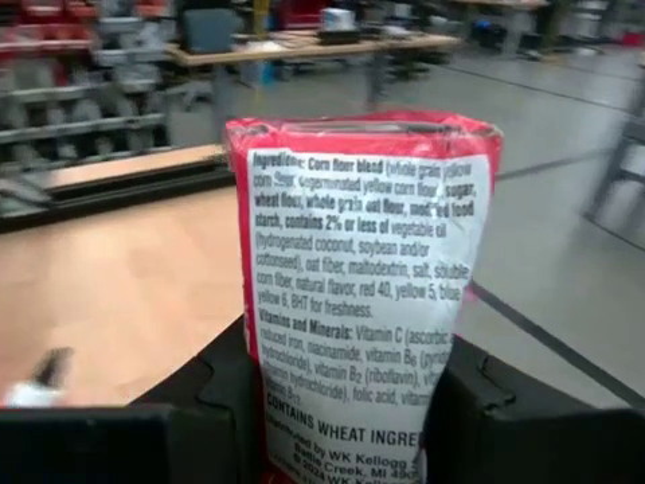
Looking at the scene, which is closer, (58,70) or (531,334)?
(531,334)

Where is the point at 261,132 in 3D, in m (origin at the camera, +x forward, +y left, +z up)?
(0.070, 0.010, 0.018)

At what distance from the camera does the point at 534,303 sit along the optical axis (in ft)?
6.01

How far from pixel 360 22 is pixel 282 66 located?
230.0 centimetres

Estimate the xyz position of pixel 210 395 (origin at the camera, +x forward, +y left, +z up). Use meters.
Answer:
(0.060, 0.016, -0.022)

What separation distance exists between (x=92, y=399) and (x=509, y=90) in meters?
5.04

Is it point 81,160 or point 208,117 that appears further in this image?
point 208,117

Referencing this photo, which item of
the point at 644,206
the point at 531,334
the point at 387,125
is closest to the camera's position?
the point at 387,125

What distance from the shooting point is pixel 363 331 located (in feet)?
0.23

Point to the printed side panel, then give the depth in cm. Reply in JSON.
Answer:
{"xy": [347, 402], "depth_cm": 7.2}

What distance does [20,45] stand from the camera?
1687mm

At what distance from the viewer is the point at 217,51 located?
2.06 metres

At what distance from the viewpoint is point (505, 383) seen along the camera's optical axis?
0.220 feet

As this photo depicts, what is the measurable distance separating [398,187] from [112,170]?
71.6cm

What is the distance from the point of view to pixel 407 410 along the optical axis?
72 mm

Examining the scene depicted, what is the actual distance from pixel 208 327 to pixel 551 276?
194.0 centimetres

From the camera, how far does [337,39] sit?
248.1 cm

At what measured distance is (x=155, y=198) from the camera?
61.7 cm
